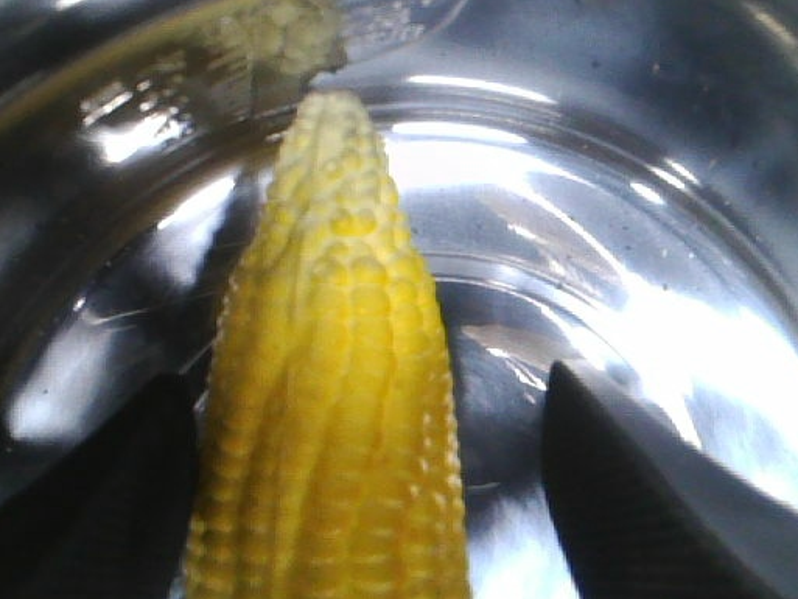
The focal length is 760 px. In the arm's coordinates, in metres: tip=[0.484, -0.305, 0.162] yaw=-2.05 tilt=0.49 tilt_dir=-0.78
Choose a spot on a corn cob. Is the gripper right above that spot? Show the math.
Corn cob: at (329, 521)
Where the gripper would land: (370, 417)
Gap right in the image ≈ -0.009 m
Gap up in the image ≈ -0.009 m
Image right, in the arm's axes = (cos(yaw), sin(yaw)) = (cos(-2.05), sin(-2.05)) = (-0.461, -0.887)
Image up, in the arm's axes = (-sin(yaw), cos(yaw)) = (0.887, -0.461)
Move = gap right × image right + gap up × image up = -0.009 × (-0.461, -0.887) + (-0.009) × (0.887, -0.461) = (-0.004, 0.012) m
Target = tip + move = (0.484, -0.305) + (-0.004, 0.012) = (0.480, -0.293) m
Distance to move = √((-0.004)² + 0.012²) = 0.013 m
Lined up (within 0.02 m)? 0.013 < 0.02, so yes
